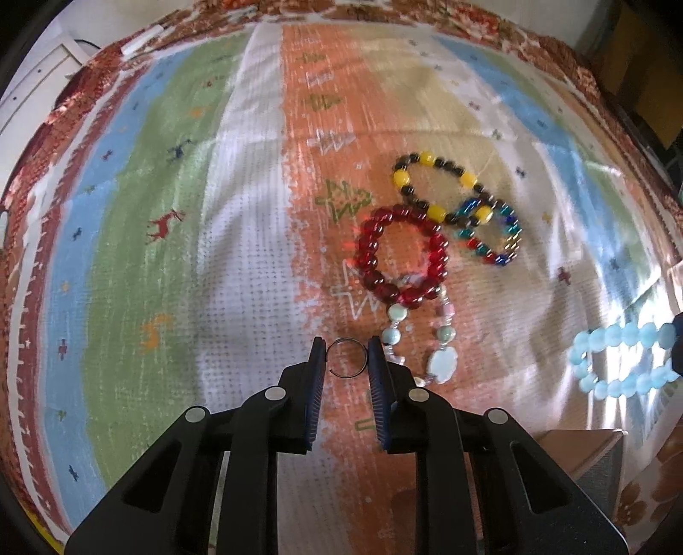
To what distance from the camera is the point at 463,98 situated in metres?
0.252

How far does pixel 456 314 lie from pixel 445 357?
0.100ft

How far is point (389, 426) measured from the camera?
6.8 centimetres

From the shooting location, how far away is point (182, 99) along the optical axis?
8.84 inches

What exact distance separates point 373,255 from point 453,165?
0.116 meters

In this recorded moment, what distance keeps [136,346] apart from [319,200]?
166 mm

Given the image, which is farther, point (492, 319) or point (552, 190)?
point (552, 190)

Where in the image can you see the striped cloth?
(239, 256)

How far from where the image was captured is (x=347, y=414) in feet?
0.437

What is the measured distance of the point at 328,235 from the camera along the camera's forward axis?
0.172 metres

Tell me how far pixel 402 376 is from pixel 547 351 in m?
0.149

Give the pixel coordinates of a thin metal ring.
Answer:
[343, 377]

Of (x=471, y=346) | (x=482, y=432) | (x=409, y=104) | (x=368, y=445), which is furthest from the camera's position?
(x=409, y=104)

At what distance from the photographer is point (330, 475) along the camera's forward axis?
119 mm

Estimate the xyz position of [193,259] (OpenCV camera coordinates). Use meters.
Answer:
(-0.103, -0.015, 0.155)

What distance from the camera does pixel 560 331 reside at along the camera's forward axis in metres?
0.158

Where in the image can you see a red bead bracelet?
[367, 252]

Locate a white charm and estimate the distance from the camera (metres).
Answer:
(442, 363), 0.144 metres

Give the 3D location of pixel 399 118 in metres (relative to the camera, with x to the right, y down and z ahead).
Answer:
(0.054, -0.163, 0.222)

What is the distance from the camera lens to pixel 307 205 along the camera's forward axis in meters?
0.179
